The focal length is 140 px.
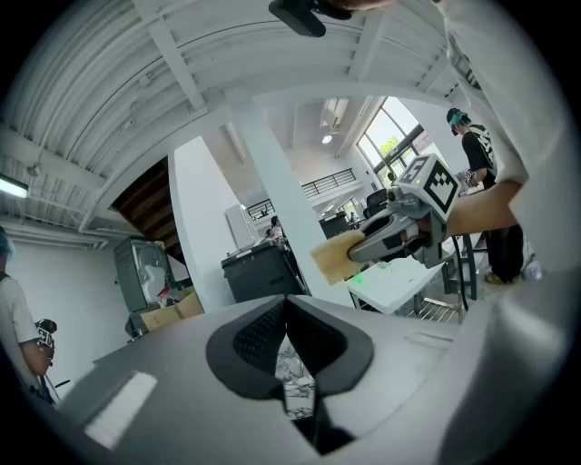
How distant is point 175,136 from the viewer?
100.8cm

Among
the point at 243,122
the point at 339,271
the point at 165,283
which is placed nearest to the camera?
the point at 339,271

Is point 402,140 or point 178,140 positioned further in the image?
point 402,140

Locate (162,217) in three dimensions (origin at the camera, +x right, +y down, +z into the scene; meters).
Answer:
(-2.069, -0.218, 1.782)

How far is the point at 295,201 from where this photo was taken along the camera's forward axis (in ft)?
2.703

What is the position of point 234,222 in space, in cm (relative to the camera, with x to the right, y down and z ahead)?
(-92.7, -13.4, 225.7)

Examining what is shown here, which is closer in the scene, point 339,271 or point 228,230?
point 339,271

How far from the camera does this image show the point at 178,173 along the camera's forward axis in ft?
3.844

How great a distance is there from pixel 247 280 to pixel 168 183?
1.887 meters

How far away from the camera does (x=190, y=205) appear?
124.2cm

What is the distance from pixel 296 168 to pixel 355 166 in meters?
3.139

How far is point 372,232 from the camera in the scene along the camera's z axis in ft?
0.705

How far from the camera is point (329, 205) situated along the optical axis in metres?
6.813

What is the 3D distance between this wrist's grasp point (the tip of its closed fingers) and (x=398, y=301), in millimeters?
664

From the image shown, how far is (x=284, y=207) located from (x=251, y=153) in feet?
1.548

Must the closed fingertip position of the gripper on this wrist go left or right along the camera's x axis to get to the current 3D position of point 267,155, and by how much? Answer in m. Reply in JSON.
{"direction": "left", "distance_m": 0.154}

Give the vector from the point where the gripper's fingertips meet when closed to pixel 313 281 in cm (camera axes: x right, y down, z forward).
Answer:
(13.7, 23.9, 64.8)

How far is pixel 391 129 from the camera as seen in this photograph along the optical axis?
4.127 metres

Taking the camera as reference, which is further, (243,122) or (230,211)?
(230,211)

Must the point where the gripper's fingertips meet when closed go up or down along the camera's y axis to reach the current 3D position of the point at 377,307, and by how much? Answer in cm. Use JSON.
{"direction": "down", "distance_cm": 31.2}

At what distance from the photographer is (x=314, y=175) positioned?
6.316m

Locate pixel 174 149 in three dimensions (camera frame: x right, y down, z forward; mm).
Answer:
(-1287, -921, 1143)

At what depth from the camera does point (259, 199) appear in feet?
21.176

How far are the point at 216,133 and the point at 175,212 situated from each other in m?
4.453

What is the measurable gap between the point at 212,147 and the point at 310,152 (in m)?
4.387

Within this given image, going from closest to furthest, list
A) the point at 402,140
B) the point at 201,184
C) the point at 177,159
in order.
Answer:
the point at 177,159, the point at 201,184, the point at 402,140

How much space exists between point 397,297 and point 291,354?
615 mm
